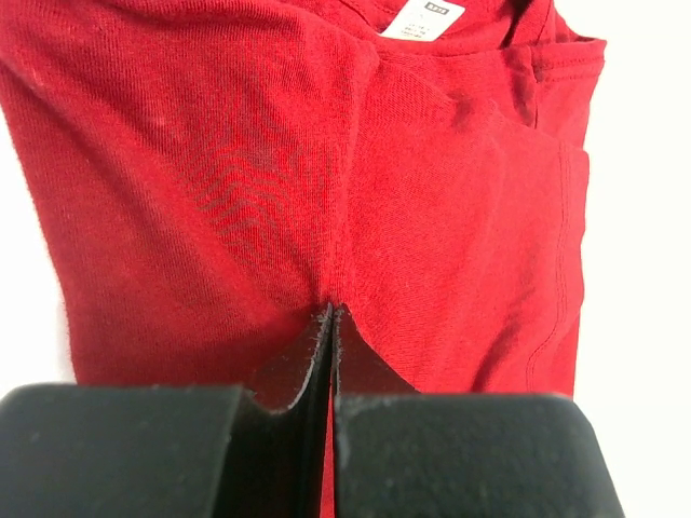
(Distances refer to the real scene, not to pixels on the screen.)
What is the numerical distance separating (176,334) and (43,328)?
30mm

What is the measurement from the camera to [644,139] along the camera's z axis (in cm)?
32.4

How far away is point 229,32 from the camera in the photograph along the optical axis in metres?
0.117

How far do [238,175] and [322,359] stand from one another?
59 millimetres

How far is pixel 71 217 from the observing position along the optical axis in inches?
3.94

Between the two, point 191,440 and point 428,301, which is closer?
point 191,440

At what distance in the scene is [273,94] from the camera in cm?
12.5

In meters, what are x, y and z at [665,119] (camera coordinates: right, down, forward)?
(0.263, -0.121, 0.350)

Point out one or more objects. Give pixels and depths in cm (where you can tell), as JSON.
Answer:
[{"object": "red t-shirt", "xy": [323, 182], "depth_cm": 13.5}, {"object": "white neck label", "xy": [423, 18]}]

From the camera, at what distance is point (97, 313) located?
10.4 centimetres

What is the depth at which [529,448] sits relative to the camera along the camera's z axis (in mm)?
30

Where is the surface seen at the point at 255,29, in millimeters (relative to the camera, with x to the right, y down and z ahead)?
(-28, -67, 120)

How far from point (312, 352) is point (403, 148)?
96 millimetres

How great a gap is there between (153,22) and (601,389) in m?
0.345

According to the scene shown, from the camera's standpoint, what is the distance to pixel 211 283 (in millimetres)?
115

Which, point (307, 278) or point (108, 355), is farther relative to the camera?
point (307, 278)

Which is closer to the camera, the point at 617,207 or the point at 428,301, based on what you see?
the point at 428,301

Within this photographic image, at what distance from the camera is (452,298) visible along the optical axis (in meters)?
0.185
